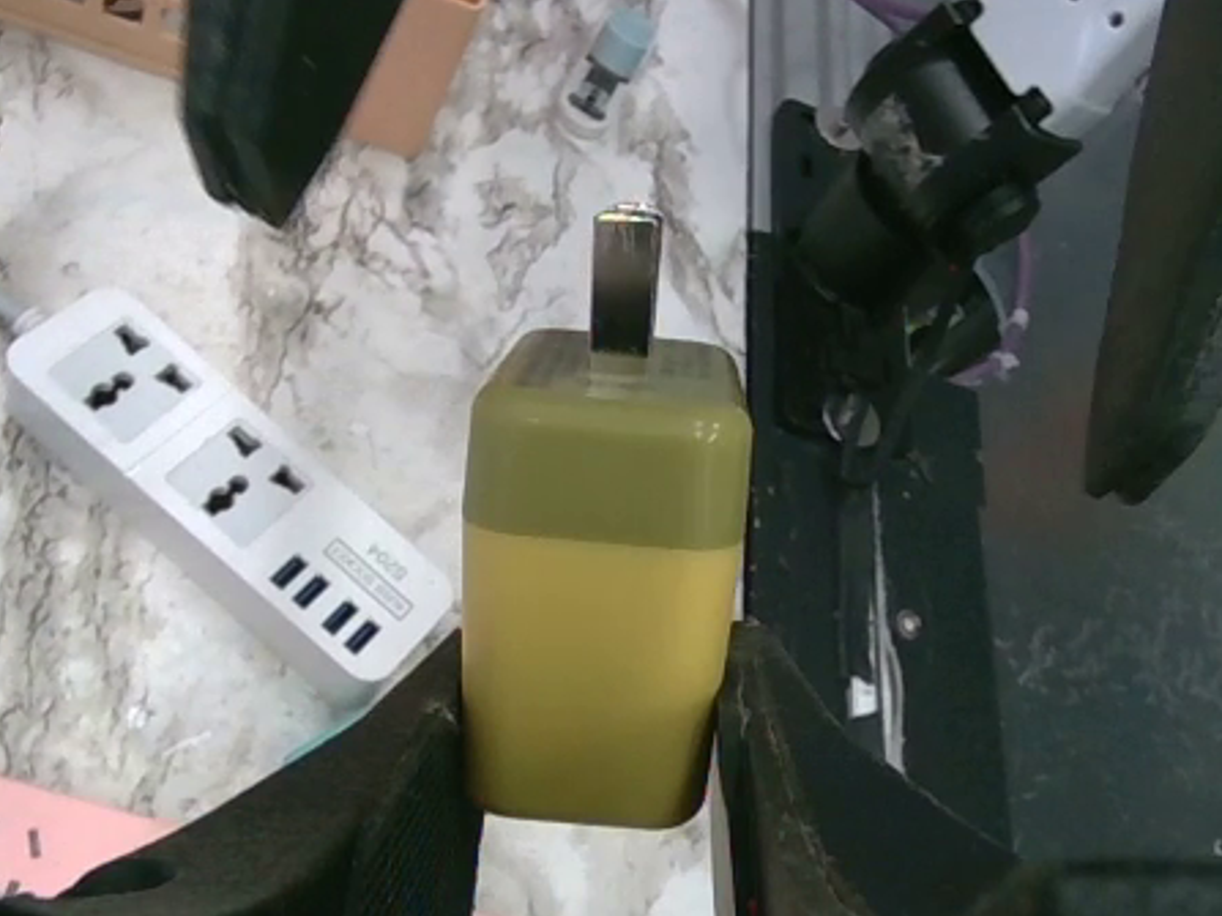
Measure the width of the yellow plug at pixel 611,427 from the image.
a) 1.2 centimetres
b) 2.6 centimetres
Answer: b
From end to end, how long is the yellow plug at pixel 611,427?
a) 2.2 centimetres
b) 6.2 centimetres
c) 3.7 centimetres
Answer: b
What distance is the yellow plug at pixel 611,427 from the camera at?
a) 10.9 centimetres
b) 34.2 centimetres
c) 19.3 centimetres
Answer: a
